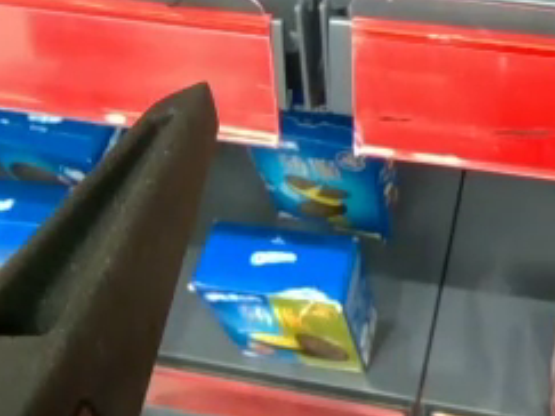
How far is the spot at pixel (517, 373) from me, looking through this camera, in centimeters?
54.5 cm
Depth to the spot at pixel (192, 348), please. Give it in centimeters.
60.7 cm
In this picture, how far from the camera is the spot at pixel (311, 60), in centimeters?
21.0 cm
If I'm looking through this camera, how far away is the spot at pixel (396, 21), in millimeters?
192 mm
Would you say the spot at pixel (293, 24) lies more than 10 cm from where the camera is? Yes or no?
yes
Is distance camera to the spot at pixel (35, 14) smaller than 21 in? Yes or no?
yes
